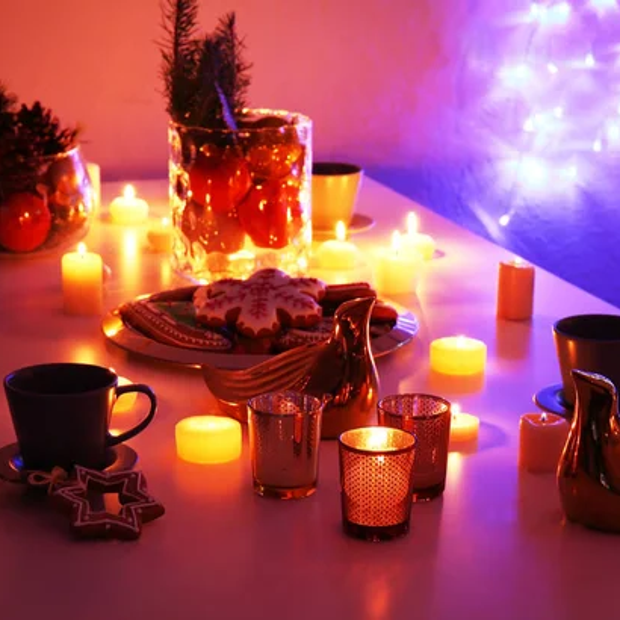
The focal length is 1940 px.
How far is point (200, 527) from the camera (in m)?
1.574
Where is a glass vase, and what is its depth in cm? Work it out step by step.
Position in the image: (241, 195)
Opposite edges: (218, 279), (266, 109)
Size in the image = √((266 − 218)² + (279 − 109)²) = 177 px
Actual size ≈ 19.8 cm
Distance from the camera = focal length × actual size ÷ size in the image = 1940 × 19.8 ÷ 177 = 217.0 cm
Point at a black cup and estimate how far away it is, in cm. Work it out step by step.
Position in the image: (67, 413)
Opposite edges: (11, 415), (155, 412)
Size in the image = √((155 − 11)² + (415 − 412)²) = 144 px
Actual size ≈ 11.9 cm
Distance from the camera = focal length × actual size ÷ size in the image = 1940 × 11.9 ÷ 144 = 160.3 cm
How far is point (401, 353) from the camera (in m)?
1.964
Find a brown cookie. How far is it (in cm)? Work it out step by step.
Position in the image: (170, 328)
Opposite edges: (120, 309), (230, 348)
Size in the image = √((230 − 120)² + (348 − 309)²) = 117 px
Actual size ≈ 11.7 cm
Distance from the camera = focal length × actual size ÷ size in the image = 1940 × 11.7 ÷ 117 = 194.0 cm
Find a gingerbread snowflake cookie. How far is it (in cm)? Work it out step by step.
Position in the image: (260, 303)
Opposite edges: (194, 306), (321, 298)
Size in the image = √((321 − 194)² + (306 − 298)²) = 127 px
Actual size ≈ 12.6 cm
Distance from the camera = focal length × actual size ÷ size in the image = 1940 × 12.6 ÷ 127 = 192.5 cm
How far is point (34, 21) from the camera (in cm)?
288.7
